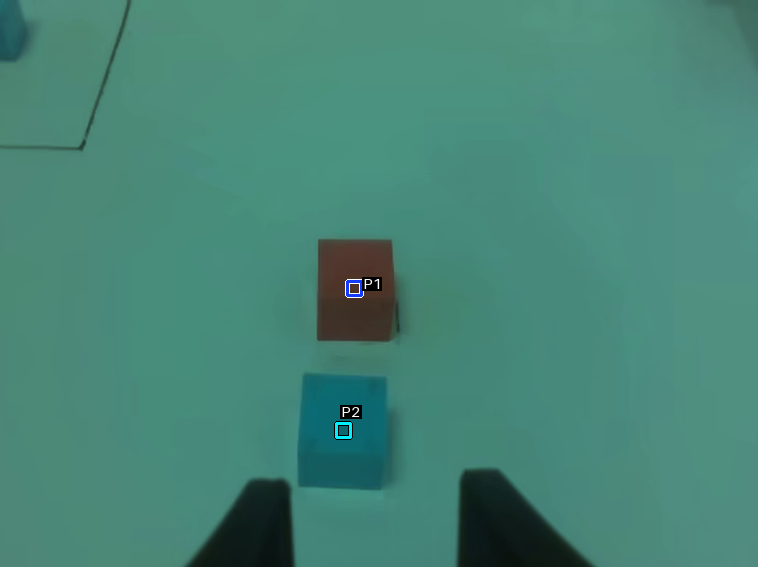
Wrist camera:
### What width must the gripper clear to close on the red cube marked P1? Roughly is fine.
about 0.05 m

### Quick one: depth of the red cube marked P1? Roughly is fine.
about 0.38 m

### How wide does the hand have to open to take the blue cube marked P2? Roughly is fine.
about 0.05 m

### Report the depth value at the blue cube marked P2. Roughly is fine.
about 0.33 m

